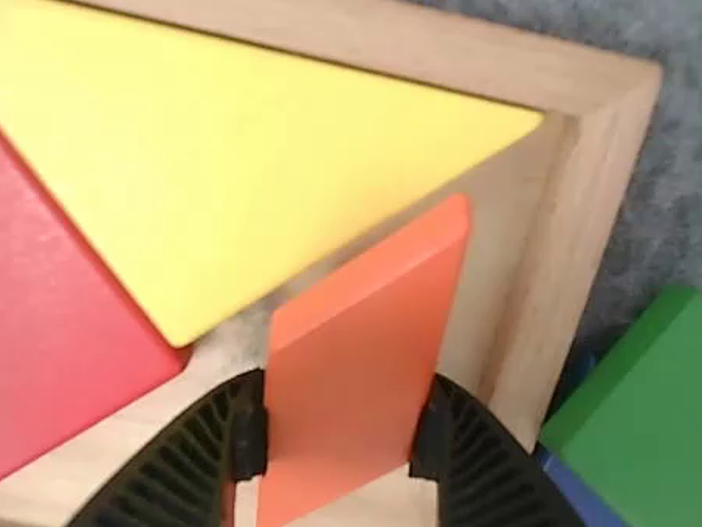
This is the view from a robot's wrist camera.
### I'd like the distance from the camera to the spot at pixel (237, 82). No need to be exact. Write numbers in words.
One hundred eight millimetres

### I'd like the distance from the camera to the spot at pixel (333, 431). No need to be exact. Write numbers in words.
One hundred fifteen millimetres

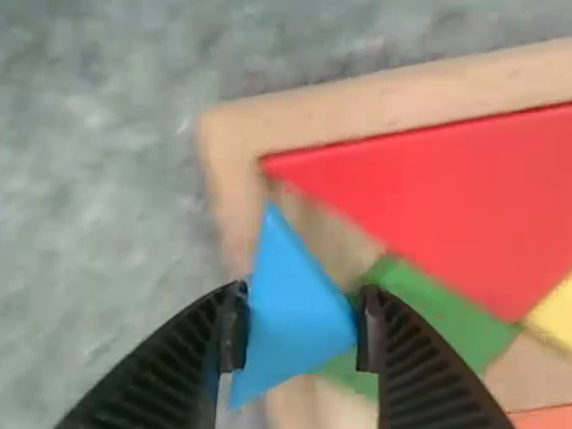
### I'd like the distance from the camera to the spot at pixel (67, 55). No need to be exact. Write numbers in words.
One hundred fourteen millimetres

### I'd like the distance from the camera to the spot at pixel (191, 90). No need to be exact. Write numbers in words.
One hundred seventeen millimetres

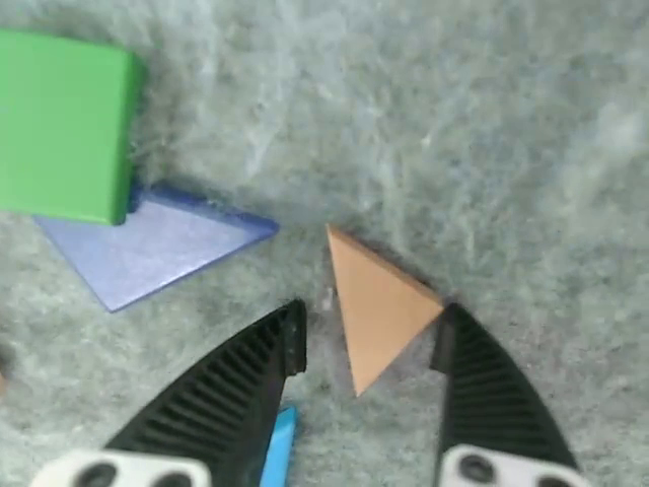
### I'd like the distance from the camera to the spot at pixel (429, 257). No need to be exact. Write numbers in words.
One hundred fifteen millimetres

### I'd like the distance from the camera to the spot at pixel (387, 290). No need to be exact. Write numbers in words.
One hundred thirteen millimetres

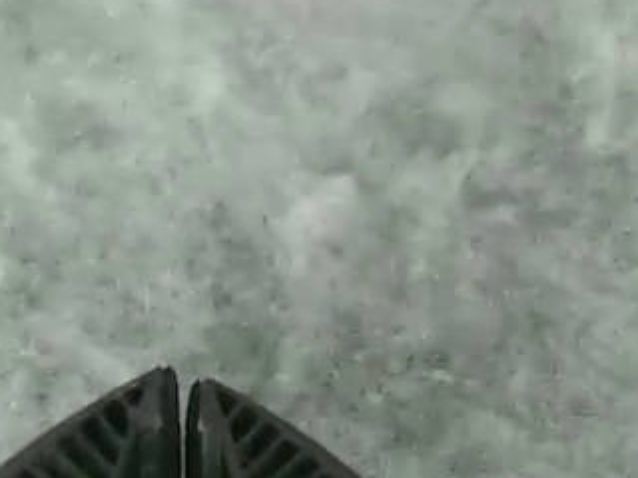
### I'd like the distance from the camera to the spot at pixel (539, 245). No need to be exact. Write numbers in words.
One hundred seventy-one millimetres

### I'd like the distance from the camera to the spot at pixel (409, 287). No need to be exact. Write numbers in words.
One hundred sixty-three millimetres

